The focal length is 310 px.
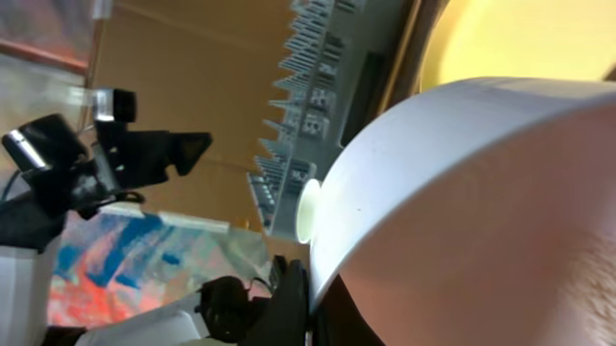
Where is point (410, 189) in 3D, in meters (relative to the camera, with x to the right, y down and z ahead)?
(0.021, 0.004, 0.063)

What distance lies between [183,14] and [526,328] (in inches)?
41.62

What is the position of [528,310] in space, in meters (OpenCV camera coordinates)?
(0.090, 0.056, 0.125)

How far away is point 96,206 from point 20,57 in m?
0.843

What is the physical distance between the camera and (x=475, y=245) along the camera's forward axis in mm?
134

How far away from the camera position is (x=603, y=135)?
0.096 metres

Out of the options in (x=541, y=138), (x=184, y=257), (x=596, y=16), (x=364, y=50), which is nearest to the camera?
(x=541, y=138)

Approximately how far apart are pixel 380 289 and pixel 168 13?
102.8 cm

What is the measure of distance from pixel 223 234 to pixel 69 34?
0.790 metres

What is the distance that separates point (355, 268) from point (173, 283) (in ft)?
3.843

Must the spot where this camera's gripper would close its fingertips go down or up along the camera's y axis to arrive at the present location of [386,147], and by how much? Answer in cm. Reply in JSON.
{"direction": "up", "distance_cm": 4.1}

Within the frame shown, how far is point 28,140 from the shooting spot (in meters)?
0.373

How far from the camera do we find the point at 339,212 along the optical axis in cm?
8.2

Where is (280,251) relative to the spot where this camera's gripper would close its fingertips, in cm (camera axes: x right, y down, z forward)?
(-6.1, 16.4, 68.2)

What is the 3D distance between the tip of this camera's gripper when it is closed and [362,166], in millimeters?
40

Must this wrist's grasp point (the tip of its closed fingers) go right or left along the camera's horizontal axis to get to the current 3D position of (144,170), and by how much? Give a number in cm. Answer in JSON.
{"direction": "left", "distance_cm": 19.2}

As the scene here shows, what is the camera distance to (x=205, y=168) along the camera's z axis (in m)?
1.024

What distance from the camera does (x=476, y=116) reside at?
6.7 centimetres

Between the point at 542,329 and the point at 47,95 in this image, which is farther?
the point at 47,95

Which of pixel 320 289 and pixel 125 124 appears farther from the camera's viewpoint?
pixel 125 124

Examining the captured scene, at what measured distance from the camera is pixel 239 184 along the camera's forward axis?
1.065 metres

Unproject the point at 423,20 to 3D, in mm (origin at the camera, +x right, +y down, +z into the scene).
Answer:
(145, -185, 379)

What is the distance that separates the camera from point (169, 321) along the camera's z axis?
1.572 ft

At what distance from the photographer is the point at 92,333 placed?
48.4 centimetres

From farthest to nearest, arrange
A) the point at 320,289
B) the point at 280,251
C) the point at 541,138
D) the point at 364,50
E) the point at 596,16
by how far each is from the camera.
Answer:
1. the point at 280,251
2. the point at 364,50
3. the point at 596,16
4. the point at 541,138
5. the point at 320,289

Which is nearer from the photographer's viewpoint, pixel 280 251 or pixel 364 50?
pixel 364 50

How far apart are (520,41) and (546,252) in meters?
0.191
